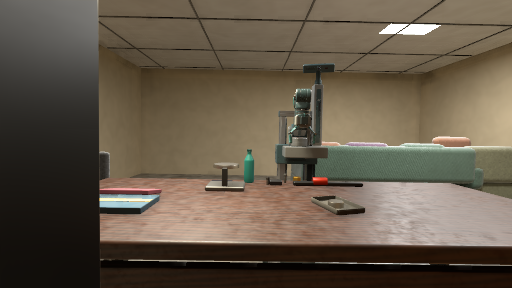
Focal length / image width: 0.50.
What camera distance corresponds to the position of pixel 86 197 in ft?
0.907

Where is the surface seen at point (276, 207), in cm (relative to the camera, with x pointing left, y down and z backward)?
(-9.0, 28.0, -114.8)

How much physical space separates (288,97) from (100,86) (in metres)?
4.172

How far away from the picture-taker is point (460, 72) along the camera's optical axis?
5.436m

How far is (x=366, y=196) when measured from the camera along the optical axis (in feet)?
4.541

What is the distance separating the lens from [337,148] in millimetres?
3438

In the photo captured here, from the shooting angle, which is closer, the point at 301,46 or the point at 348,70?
the point at 301,46

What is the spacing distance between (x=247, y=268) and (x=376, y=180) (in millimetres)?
3114

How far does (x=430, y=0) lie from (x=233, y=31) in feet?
8.631

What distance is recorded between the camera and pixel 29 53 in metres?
0.203

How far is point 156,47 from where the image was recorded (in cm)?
497.6

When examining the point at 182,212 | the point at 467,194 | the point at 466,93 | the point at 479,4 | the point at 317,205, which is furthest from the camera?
the point at 466,93

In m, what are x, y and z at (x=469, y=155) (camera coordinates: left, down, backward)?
(-2.827, 0.152, -3.446)

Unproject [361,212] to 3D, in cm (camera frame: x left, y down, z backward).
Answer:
(-43.8, 28.4, -108.0)

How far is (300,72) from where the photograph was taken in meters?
6.669

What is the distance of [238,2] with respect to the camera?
10.478 ft

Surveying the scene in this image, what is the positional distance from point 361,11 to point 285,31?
3.770 ft

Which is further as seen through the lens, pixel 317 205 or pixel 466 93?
pixel 466 93

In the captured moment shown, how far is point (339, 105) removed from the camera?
671.4cm

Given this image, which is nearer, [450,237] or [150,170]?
[450,237]

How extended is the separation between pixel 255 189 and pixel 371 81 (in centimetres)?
626.7

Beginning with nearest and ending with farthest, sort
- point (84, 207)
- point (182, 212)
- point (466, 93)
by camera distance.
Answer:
point (84, 207)
point (182, 212)
point (466, 93)

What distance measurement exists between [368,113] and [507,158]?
3406 millimetres
